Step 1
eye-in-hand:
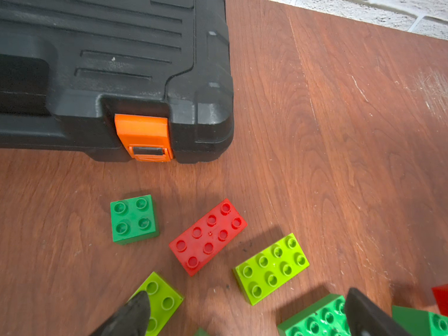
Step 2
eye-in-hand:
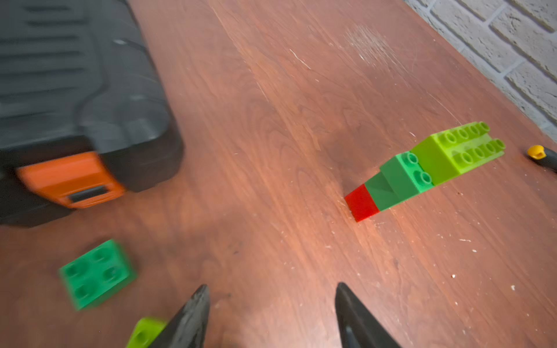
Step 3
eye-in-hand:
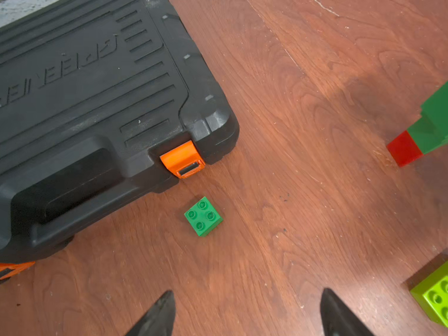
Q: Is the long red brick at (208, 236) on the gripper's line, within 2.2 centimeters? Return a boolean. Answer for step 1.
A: false
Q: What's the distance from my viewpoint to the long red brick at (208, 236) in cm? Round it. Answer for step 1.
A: ~18 centimeters
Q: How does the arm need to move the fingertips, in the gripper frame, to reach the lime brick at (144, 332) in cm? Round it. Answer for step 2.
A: 9 centimeters to the left, 6 centimeters down, 1 centimeter forward
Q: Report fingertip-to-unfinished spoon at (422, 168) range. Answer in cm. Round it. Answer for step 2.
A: ~14 centimeters
